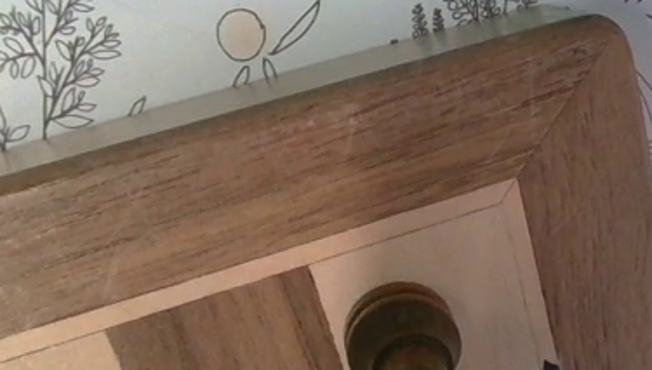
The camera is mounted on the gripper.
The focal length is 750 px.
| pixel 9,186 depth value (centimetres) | 10.7 |
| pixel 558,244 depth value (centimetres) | 11.4 |
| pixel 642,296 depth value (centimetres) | 11.7 |
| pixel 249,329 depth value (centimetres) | 11.4 |
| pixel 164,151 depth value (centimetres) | 10.6 |
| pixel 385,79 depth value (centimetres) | 10.6 |
